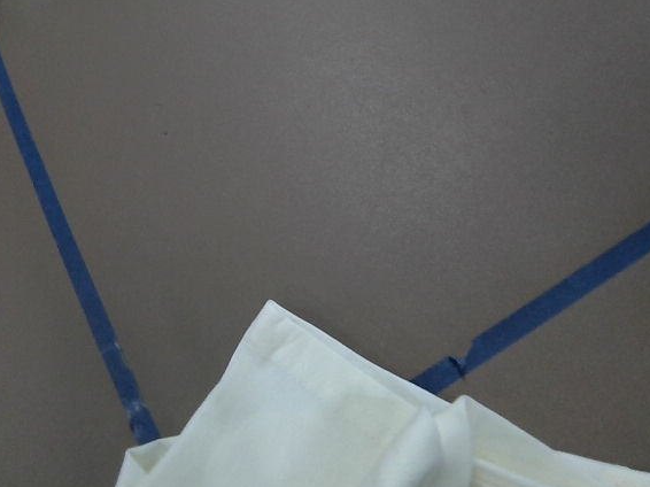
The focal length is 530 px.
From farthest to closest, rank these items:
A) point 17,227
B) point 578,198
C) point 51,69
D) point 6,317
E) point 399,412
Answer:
1. point 51,69
2. point 17,227
3. point 6,317
4. point 578,198
5. point 399,412

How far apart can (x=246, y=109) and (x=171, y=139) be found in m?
0.044

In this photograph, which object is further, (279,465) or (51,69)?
(51,69)

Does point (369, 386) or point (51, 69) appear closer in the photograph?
point (369, 386)

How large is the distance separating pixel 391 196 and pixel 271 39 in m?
0.125

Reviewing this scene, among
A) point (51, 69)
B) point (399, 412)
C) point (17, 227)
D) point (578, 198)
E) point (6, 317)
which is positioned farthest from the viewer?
point (51, 69)

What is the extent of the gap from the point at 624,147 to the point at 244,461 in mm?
211

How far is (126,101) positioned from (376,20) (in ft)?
0.491

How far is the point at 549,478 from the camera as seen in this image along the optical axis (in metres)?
0.185

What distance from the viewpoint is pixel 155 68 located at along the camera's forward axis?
31.5cm

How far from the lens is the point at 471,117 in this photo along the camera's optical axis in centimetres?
25.7

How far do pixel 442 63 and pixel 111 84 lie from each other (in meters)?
0.192

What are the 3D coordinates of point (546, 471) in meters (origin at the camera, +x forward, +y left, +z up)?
(0.186, -0.078, -0.080)

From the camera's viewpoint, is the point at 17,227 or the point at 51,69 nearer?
the point at 17,227

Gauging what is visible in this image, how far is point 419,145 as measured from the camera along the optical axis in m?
0.258

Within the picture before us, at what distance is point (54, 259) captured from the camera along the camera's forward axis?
27.8 cm

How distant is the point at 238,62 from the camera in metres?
0.303

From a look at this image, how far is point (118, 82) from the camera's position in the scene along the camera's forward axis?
12.49 inches

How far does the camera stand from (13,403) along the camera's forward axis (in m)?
0.251

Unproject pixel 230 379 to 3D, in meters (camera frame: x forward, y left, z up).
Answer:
(0.230, 0.041, -0.059)

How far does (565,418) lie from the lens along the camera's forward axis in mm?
199

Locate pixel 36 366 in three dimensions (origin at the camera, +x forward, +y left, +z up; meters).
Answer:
(0.256, 0.140, -0.060)
